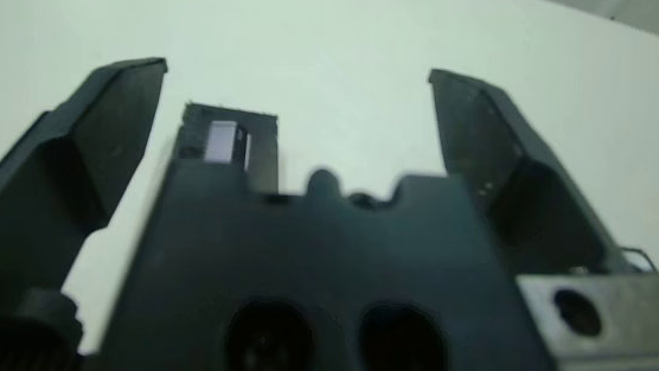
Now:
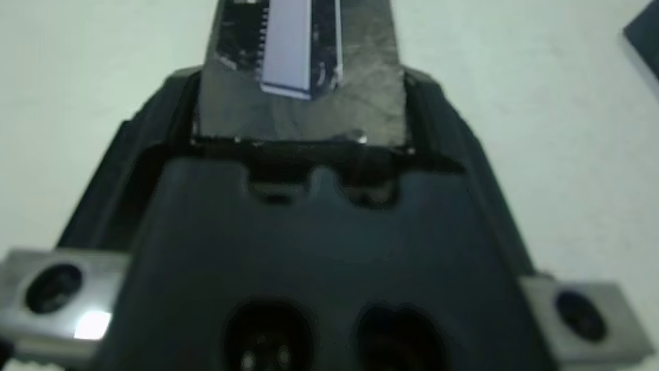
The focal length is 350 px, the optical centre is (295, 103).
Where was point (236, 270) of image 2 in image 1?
on the gripper
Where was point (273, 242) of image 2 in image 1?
on the gripper
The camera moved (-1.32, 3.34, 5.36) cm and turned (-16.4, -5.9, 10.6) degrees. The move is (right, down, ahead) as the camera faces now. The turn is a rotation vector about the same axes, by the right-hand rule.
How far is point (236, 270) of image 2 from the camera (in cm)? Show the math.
In image 1: it moves with the camera, so can't triangulate
Depth by eye ≈ 4.4 cm
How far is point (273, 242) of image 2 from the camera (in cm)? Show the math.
In image 1: it moves with the camera, so can't triangulate
Depth by eye ≈ 4.7 cm
